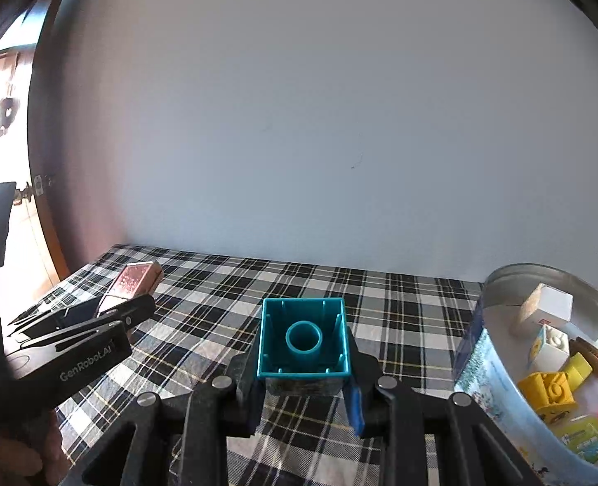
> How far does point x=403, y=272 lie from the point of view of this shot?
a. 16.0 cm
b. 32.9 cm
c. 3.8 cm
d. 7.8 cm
b
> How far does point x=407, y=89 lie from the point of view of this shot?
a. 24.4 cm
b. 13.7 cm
a
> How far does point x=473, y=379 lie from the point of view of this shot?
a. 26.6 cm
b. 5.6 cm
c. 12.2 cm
c
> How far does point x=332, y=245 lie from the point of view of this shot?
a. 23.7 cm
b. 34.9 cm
b
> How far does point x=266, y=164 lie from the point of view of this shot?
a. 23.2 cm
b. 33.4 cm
b
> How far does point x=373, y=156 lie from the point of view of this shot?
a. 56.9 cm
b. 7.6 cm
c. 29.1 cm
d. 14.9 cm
c
